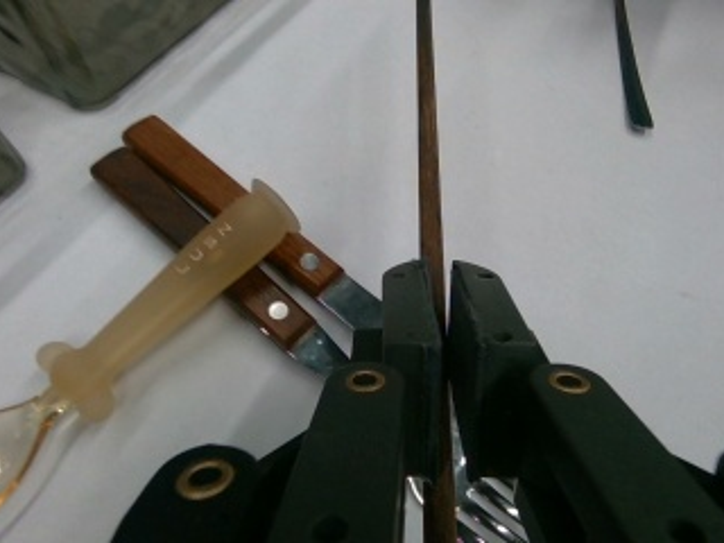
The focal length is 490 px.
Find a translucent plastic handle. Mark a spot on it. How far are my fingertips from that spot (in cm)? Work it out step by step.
Where the fingertips would meet: at (438, 299), depth: about 11.2 cm
Translucent plastic handle: at (247, 229), depth: about 14.2 cm
Ahead = object depth - fingertip depth = 14.2 - 11.2 = 3.0 cm
Right of the fingertips: about -5.2 cm
Down from the fingertips: about -1.8 cm
Total distance = sqrt(ahead^2 + right^2 + down^2) = sqrt(3.0^2 + (-5.2)^2 + (-1.8)^2) = 6.3 cm
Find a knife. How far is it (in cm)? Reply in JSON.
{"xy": [173, 154], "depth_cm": 16.8}
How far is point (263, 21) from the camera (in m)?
0.231
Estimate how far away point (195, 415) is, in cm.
13.9
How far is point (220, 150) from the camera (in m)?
0.189
